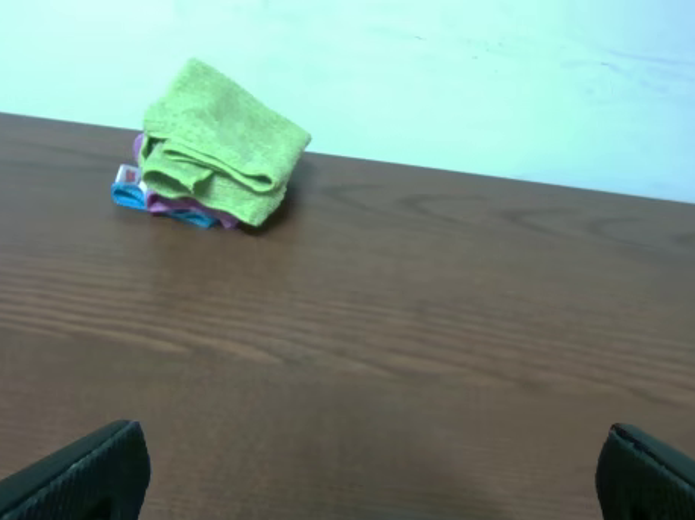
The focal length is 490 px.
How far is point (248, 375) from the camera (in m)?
0.315
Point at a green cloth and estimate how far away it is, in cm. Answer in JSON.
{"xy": [222, 149], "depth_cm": 41.0}
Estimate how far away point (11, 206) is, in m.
0.436
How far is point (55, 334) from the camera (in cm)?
32.3
